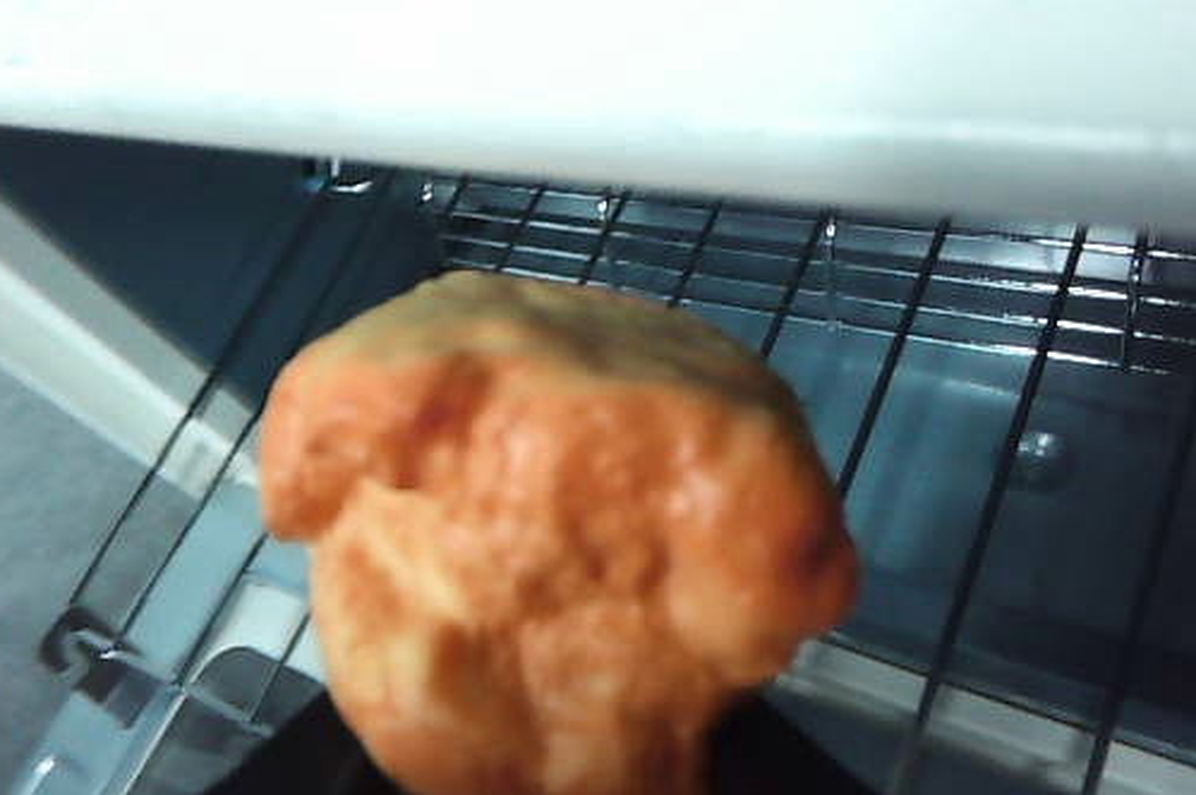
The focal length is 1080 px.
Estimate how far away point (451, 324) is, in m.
0.090
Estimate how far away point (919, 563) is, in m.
0.228
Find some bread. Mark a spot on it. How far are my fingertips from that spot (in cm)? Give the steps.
Where the fingertips would meet: at (538, 650), depth ≈ 12.3 cm
Bread: at (566, 508), depth ≈ 7.8 cm
Ahead = object depth − fingertip depth = 7.8 − 12.3 = -4.5 cm
Right of the fingertips ≈ 0.2 cm
Down from the fingertips ≈ -2.1 cm
Distance = √(ahead² + right² + down²) = √((-4.5)² + 0.2² + (-2.1)²) = 5.0 cm
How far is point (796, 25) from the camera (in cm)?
6.4
